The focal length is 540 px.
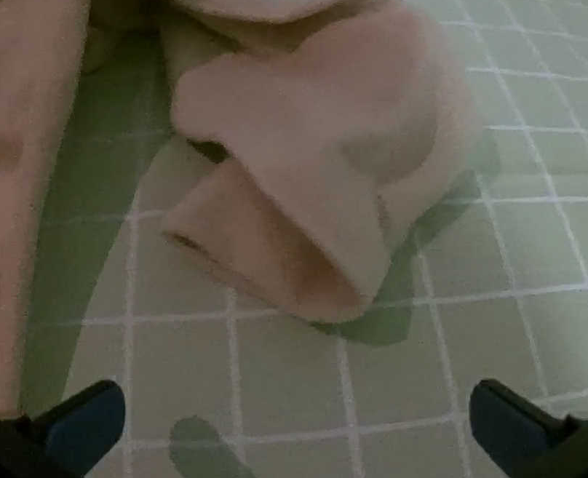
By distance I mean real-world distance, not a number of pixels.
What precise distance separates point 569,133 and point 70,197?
243 mm

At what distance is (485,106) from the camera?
0.259 metres

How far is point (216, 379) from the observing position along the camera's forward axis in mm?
176

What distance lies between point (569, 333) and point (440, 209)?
0.074 m

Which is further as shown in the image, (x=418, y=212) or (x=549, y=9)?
(x=549, y=9)

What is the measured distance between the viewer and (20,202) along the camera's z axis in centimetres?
19.6

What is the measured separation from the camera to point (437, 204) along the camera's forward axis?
222 millimetres

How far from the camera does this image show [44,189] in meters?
0.199

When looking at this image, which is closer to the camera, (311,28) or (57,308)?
(57,308)

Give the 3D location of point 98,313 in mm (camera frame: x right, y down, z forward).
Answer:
(-70, 26, 184)

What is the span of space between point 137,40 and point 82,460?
0.227 m

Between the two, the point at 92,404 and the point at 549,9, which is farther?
the point at 549,9

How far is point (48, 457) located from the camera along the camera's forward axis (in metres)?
0.072

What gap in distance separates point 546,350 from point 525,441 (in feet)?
0.347

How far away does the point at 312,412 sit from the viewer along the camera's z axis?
6.78 inches

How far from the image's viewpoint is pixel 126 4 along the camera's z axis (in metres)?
0.243

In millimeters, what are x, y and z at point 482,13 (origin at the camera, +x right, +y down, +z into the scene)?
(119, -143, 309)
